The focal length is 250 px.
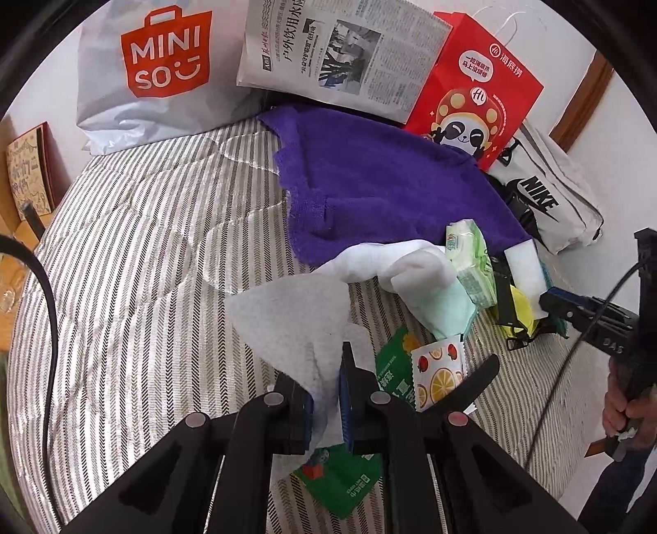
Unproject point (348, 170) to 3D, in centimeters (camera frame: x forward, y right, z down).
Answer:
(25.4, 2.5, -12.5)

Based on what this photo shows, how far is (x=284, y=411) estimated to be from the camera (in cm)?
7.5

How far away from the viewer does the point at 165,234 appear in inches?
6.26

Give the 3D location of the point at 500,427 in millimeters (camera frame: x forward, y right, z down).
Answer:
(150, 149, 121)

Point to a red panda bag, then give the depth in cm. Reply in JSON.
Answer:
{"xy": [472, 95], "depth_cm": 26.4}

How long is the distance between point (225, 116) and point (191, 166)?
97 millimetres

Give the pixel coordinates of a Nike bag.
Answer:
[546,201]

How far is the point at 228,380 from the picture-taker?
0.408 feet

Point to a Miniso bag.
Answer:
(156, 70)

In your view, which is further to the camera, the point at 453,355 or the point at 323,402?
the point at 453,355

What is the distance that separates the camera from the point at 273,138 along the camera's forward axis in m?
0.263

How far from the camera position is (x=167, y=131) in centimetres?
20.8

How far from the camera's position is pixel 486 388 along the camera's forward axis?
0.167 meters

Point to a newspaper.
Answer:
(341, 54)

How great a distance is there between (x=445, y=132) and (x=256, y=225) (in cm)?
35.5

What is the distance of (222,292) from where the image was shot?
0.495 ft

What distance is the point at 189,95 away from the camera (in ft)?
0.571

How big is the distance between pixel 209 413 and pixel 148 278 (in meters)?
0.095

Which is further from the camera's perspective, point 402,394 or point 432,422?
point 402,394

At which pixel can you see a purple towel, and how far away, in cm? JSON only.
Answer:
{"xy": [390, 180], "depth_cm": 27.1}

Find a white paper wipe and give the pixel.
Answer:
(288, 316)

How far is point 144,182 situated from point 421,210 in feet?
0.944

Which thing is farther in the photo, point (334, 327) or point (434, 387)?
point (434, 387)
